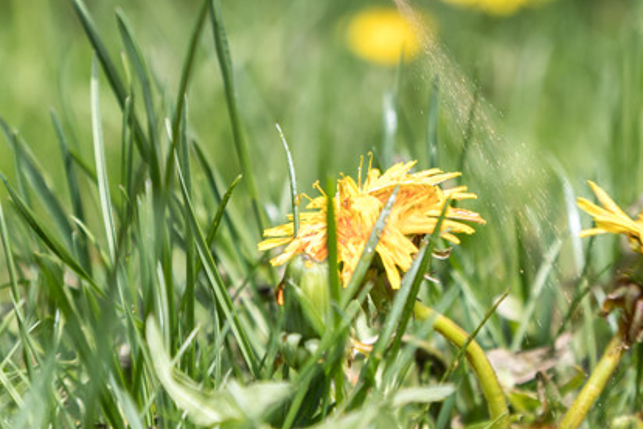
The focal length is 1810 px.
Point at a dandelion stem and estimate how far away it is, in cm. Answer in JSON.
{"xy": [483, 384], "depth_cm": 32.0}
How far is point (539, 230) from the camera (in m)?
0.39
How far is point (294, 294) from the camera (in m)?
0.31
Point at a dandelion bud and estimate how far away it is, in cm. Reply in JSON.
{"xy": [306, 296], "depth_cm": 30.4}
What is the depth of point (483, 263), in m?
0.40
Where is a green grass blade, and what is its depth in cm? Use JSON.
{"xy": [229, 83], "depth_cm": 34.9}
